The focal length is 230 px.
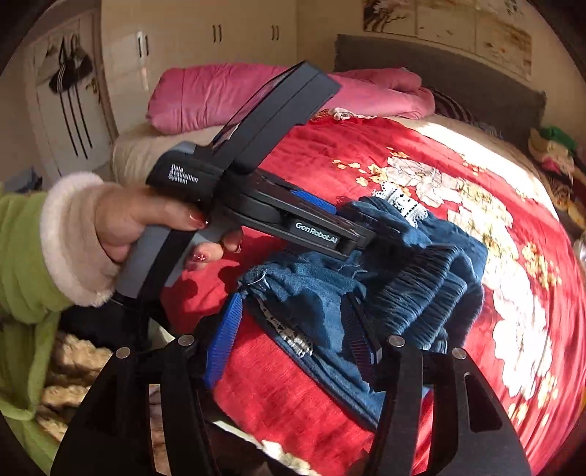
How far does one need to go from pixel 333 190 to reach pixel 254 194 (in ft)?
0.77

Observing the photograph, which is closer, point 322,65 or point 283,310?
point 283,310

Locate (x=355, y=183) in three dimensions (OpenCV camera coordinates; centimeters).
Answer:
(10.1, -9.0, 33.8)

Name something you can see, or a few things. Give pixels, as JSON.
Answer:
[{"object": "sleeve", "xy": [22, 256]}]

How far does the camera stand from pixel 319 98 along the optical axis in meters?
0.11

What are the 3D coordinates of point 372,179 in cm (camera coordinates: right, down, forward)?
(13.5, -10.2, 34.8)

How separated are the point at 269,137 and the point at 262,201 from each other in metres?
0.04

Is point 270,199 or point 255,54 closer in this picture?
point 270,199

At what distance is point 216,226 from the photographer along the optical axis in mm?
148

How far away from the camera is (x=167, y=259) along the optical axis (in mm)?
145

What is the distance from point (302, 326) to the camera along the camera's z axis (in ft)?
0.53

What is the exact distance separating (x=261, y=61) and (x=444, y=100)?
2.06 metres

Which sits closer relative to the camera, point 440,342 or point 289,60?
point 440,342

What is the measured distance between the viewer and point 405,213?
227 millimetres

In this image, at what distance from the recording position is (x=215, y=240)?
15.8cm

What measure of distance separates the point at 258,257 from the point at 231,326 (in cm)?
14.7

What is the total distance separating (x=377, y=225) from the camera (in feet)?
0.64

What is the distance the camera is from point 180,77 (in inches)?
20.59
